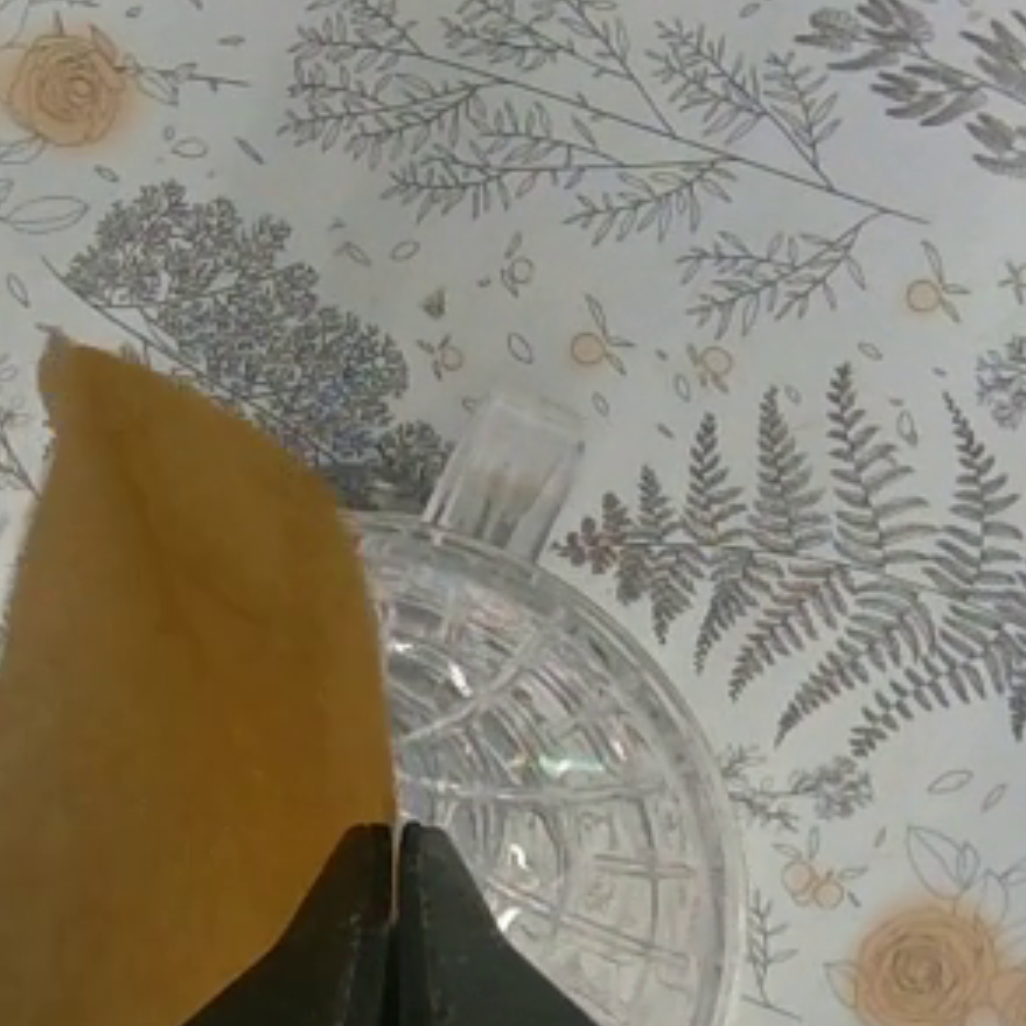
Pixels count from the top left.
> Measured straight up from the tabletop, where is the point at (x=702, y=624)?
0.0 cm
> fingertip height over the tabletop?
22.5 cm
